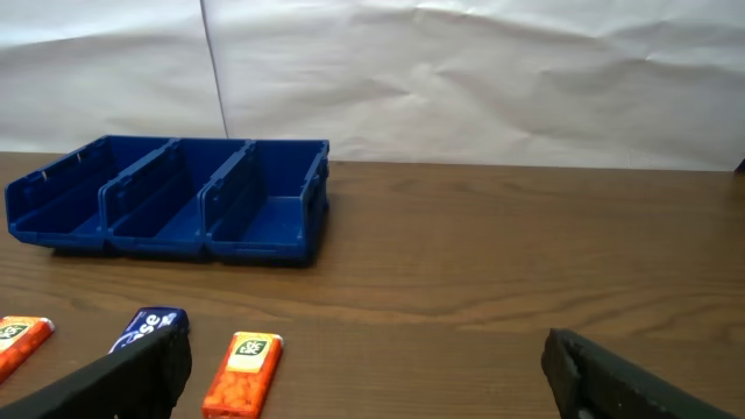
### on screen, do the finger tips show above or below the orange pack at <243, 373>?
above

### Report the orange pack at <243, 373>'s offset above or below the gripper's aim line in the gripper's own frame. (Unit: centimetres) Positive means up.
-15

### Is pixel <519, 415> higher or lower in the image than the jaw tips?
lower

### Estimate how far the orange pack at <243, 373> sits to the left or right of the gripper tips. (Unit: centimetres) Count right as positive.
-9

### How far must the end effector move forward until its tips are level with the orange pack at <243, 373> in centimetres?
10

